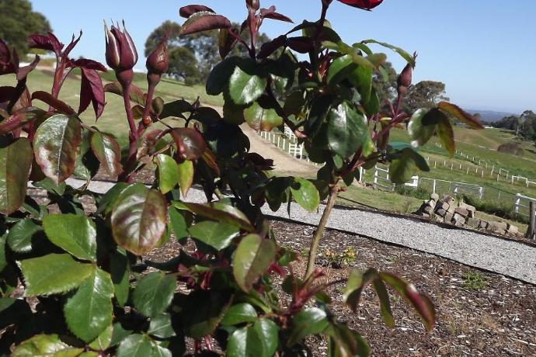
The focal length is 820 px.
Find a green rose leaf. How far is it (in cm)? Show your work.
Location: (53, 274)
Edge pixels: (23, 276), (94, 270)
Apparent span = sqrt((94 - 23)^2 + (276 - 270)^2) = 71 px
Physical span: about 5.6 cm
Depth = focal length * physical span / apparent span = 820 * 5.6 / 71 = 64.7 cm
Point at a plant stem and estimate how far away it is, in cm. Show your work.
Location: (321, 230)
Edge pixels: (304, 279), (336, 182)
Apparent span = sqrt((336 - 304)^2 + (279 - 182)^2) = 102 px
Physical span: about 9.2 cm
Depth = focal length * physical span / apparent span = 820 * 9.2 / 102 = 74.0 cm
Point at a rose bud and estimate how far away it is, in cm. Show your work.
Location: (120, 52)
Edge pixels: (112, 24), (130, 81)
Apparent span = sqrt((130 - 112)^2 + (81 - 24)^2) = 60 px
Physical span: about 4.8 cm
Depth = focal length * physical span / apparent span = 820 * 4.8 / 60 = 65.6 cm
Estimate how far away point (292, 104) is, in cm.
71.6
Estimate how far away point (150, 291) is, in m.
0.654
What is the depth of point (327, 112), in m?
0.679
